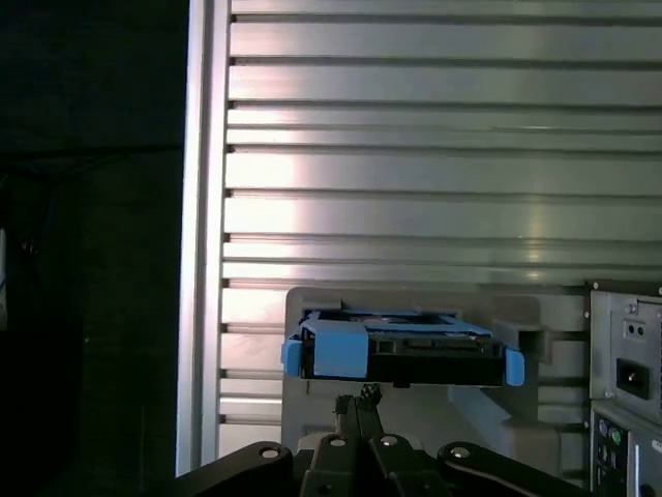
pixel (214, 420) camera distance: 357 millimeters
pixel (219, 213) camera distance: 363 millimeters
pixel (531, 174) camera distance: 357 millimeters
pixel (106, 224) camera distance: 1176 millimeters
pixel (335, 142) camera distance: 362 millimeters
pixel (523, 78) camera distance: 358 millimeters
